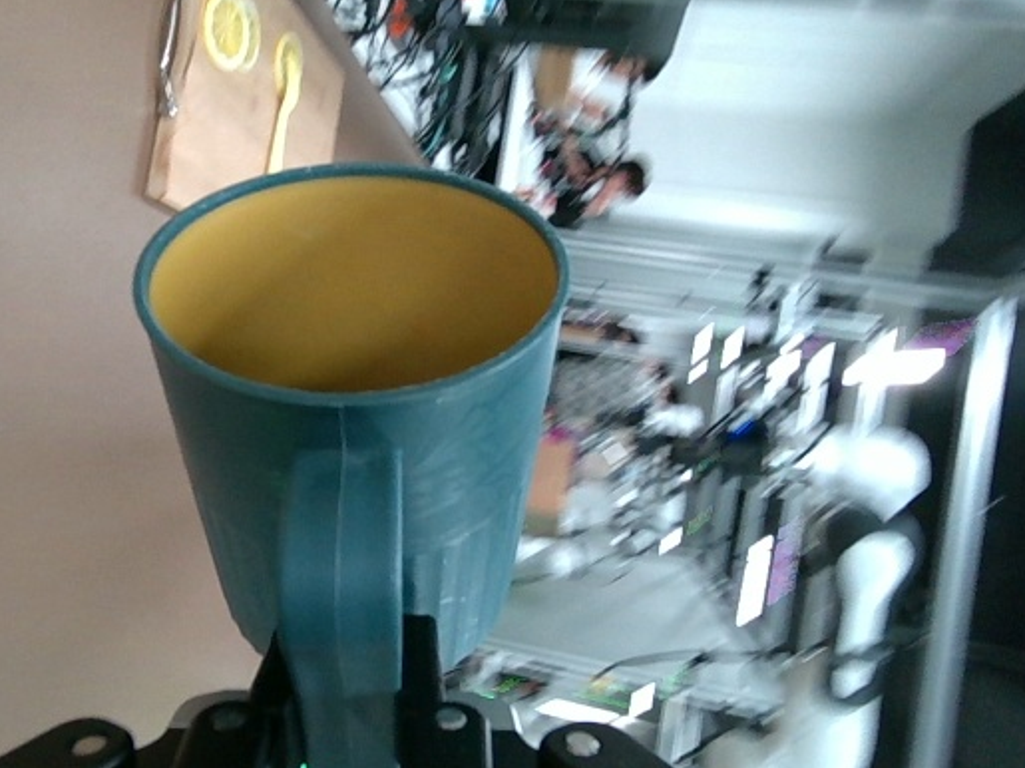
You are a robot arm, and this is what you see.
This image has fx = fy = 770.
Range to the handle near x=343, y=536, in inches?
4.5in.

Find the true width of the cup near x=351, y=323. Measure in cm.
7.0cm.

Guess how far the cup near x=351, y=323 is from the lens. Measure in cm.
18.9cm.

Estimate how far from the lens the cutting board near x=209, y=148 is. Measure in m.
0.638m.

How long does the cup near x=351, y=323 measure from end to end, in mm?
115mm.

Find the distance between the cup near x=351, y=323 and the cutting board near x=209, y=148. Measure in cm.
50.2cm.

